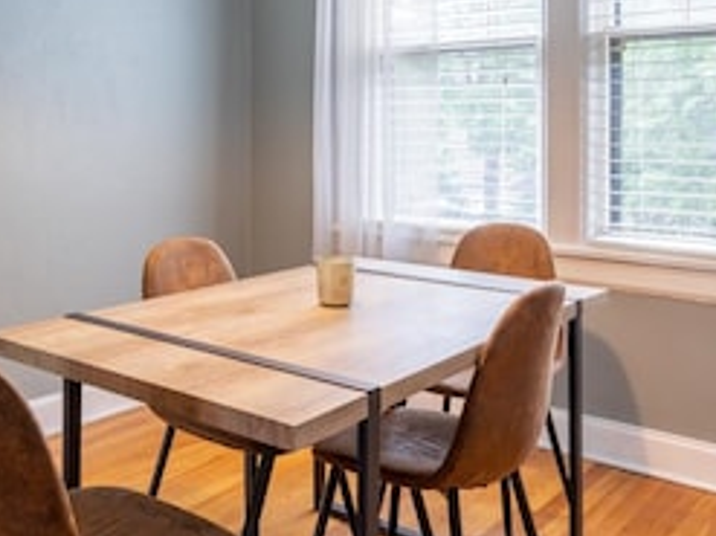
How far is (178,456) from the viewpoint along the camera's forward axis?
3.28m

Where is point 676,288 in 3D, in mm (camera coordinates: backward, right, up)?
(-3231, 1051, -42)

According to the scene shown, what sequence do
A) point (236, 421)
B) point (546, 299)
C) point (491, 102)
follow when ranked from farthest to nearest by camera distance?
point (491, 102)
point (546, 299)
point (236, 421)

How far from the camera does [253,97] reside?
4.14 m

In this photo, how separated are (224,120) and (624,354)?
6.49ft

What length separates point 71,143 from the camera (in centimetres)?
334

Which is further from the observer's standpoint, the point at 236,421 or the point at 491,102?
the point at 491,102

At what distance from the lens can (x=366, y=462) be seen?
1.59 metres

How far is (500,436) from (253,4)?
2819 millimetres

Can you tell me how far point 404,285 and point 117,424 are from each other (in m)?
1.68

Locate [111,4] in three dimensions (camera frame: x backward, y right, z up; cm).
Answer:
(-340, -103, 110)

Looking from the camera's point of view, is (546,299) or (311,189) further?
(311,189)

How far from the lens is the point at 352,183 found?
12.3ft

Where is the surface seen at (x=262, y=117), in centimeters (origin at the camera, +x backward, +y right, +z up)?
(-413, -47, 74)

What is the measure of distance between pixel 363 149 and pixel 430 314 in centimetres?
168

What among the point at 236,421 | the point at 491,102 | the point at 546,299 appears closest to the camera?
the point at 236,421

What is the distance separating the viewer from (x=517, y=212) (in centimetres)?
354

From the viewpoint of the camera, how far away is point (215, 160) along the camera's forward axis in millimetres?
4056

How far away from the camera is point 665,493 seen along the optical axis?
323 cm

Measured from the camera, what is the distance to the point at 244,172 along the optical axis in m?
4.20

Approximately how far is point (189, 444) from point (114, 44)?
1647 mm

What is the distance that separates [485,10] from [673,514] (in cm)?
188

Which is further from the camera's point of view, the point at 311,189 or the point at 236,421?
the point at 311,189
